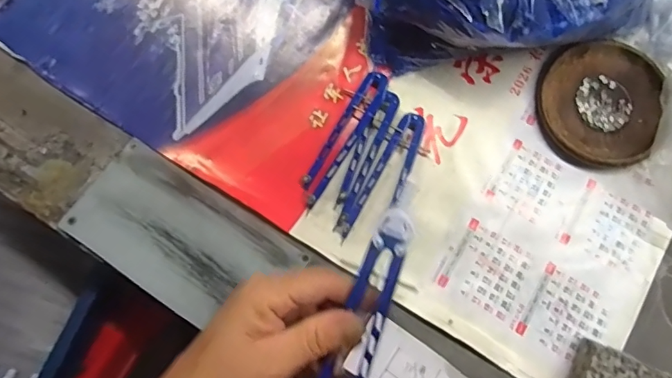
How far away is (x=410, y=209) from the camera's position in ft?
1.318

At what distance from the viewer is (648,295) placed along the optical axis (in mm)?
357

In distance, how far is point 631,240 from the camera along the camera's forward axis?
0.369 metres

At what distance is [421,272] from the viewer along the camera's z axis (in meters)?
0.388

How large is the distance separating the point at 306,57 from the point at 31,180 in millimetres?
269

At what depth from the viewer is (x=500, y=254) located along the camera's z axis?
0.383m

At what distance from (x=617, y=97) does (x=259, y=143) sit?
1.067 feet

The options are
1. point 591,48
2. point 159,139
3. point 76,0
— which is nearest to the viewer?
point 591,48

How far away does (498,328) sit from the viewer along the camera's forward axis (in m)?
0.372

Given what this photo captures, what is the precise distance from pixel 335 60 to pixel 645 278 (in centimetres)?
32.7

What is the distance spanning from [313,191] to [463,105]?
0.509 ft

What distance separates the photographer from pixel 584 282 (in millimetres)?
369

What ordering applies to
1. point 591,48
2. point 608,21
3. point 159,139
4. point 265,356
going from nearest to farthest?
point 265,356
point 608,21
point 591,48
point 159,139

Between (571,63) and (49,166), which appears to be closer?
(571,63)

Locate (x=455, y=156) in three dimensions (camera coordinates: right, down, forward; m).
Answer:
(0.108, -0.029, 0.406)

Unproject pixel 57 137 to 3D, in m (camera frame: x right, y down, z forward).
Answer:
(-0.249, -0.049, 0.468)

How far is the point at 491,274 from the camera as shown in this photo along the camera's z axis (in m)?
0.381

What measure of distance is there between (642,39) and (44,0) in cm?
58.7

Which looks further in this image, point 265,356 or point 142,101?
point 142,101

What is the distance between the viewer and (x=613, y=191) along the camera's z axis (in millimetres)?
377

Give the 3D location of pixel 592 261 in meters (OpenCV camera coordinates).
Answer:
(0.212, 0.060, 0.370)

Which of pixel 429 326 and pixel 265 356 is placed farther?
pixel 429 326

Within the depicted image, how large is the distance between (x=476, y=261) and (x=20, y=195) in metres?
0.402
